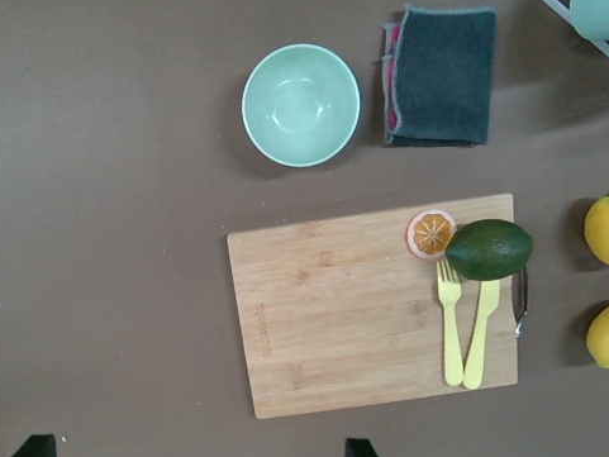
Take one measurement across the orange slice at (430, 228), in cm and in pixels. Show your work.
Actual size: about 5.7 cm
Edges: (418, 256), (439, 211)
Size in pixels = sqrt((439 - 418)^2 + (256 - 211)^2) = 50 px
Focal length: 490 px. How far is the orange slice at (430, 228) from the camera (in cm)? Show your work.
Depth = focal length * actual size / size in pixels = 490 * 5.7 / 50 = 55.9 cm
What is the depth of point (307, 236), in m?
0.566
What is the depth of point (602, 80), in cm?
53.2
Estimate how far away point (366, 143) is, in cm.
55.4
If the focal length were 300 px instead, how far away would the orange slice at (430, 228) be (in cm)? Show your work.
Depth = focal length * actual size / size in pixels = 300 * 5.7 / 50 = 34.2 cm
